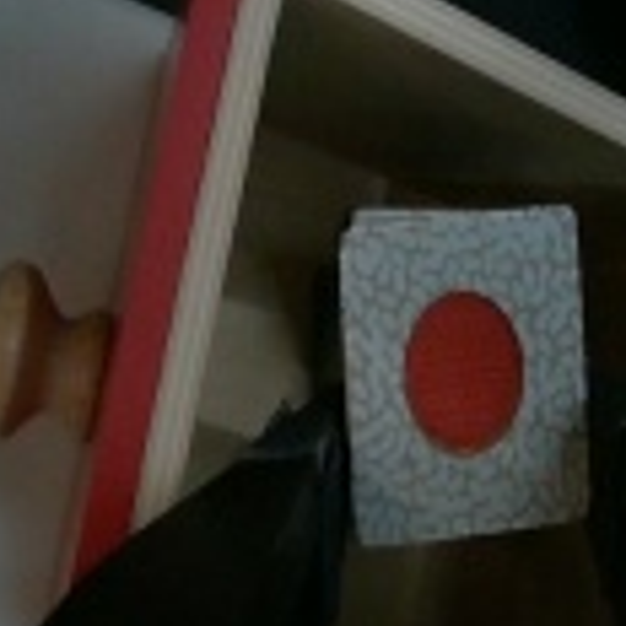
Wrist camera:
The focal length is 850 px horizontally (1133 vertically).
Prompt: What depth would a depth sensor at the camera report for point (580, 423)? In metres, please. No need to be exact.
Response: around 0.13 metres

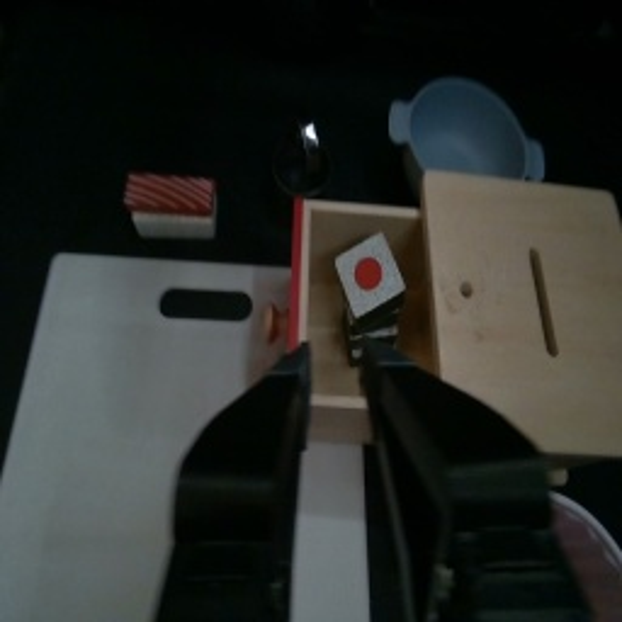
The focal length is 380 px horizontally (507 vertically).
Prompt: What depth would a depth sensor at the camera report for the metal cutter located at (304, 159)? In metres, please. No need to be exact.
Response: around 0.36 metres

